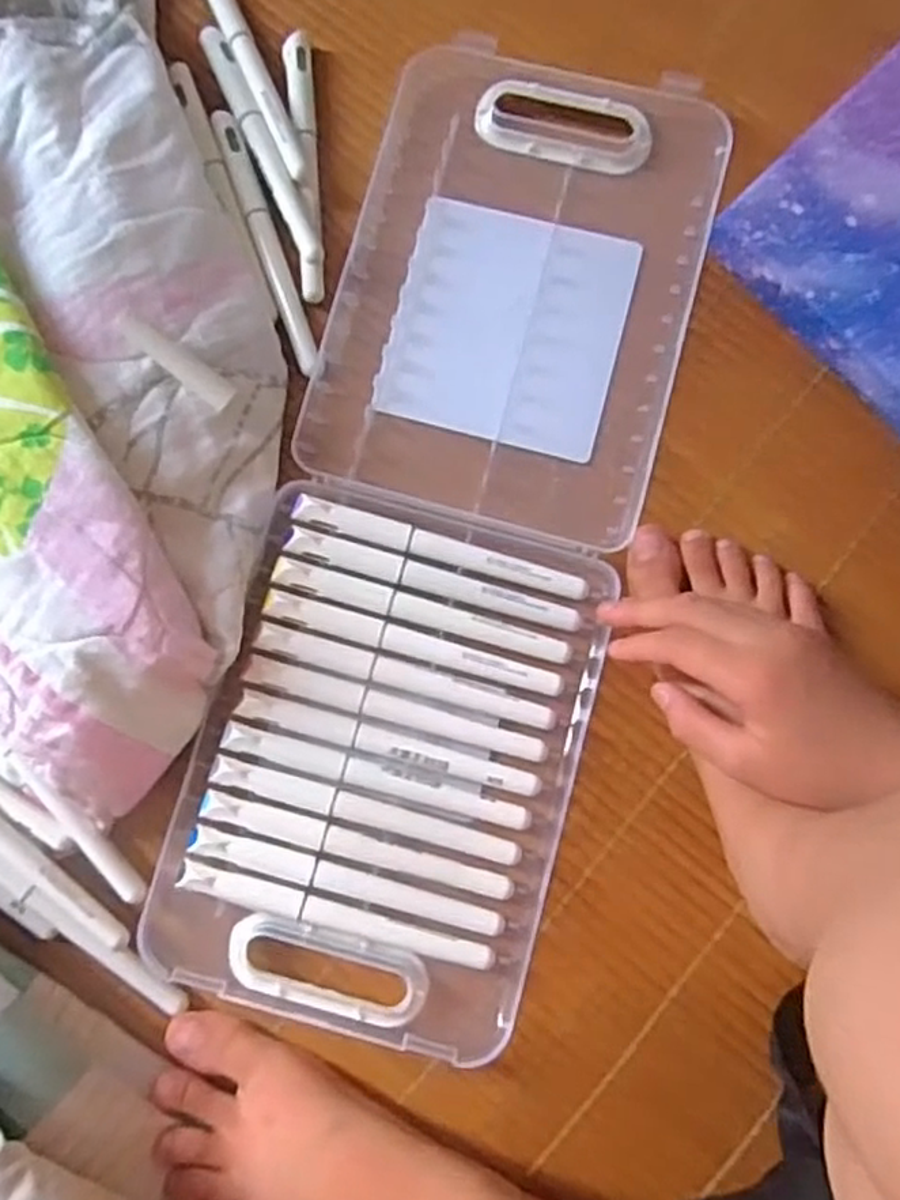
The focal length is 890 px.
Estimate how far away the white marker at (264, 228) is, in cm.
40.9
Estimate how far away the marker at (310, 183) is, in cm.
41.2
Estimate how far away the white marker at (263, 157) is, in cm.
41.0
